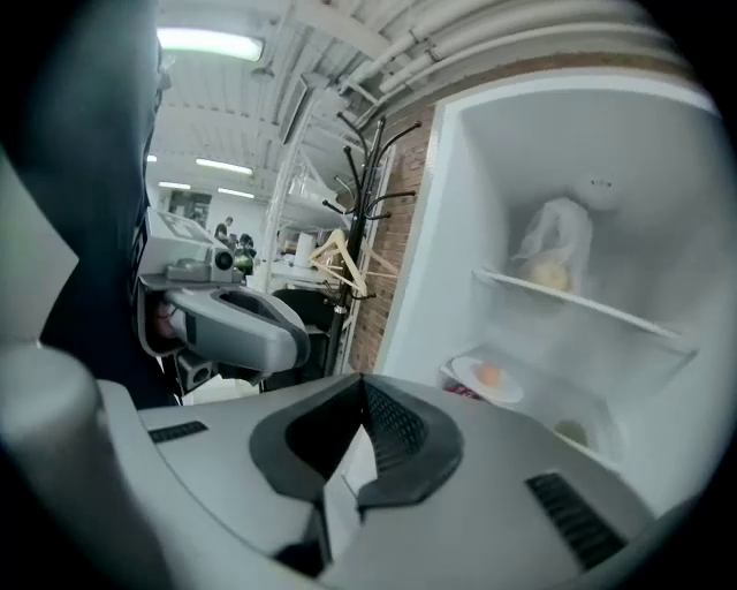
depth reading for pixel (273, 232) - 77.1cm
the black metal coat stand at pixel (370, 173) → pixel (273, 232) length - 53.5cm
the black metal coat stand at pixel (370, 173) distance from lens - 55.1cm
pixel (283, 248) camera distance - 232.0cm
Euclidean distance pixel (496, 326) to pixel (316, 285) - 89.9cm
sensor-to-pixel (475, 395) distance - 33.1cm
